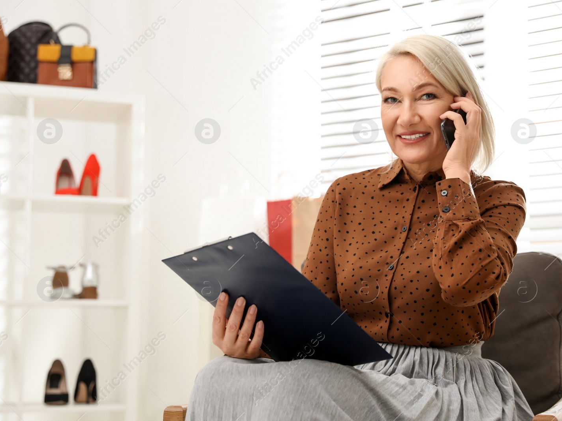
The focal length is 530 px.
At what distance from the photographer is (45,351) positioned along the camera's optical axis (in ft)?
9.19

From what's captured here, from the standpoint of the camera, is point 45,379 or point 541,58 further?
point 45,379

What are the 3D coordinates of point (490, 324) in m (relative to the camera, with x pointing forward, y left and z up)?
(1.31, -0.52, -0.29)

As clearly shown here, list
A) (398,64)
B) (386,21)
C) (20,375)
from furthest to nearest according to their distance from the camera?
1. (386,21)
2. (20,375)
3. (398,64)

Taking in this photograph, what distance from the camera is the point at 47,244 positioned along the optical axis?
9.35ft

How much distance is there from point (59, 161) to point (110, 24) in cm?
85

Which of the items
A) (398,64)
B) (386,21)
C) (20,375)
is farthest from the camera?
(386,21)

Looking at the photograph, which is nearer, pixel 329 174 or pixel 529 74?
pixel 529 74

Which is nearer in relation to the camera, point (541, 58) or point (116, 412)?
point (541, 58)

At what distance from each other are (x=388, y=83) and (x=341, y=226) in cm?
39

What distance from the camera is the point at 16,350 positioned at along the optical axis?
224 cm

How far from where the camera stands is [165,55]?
9.98 ft

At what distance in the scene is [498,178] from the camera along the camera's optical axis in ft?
7.65

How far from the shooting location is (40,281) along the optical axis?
2.79 meters

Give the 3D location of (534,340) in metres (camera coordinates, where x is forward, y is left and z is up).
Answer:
(1.49, -0.72, -0.37)

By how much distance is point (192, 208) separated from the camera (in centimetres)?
293

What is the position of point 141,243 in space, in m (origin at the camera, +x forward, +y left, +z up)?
(2.46, 0.65, -0.15)

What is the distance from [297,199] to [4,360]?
1707mm

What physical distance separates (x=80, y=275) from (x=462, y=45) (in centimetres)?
228

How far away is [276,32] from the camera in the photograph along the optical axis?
2928 mm

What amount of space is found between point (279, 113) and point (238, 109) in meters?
0.23

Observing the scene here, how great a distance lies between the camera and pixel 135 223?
2.45 meters

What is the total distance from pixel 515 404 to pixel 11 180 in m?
2.58
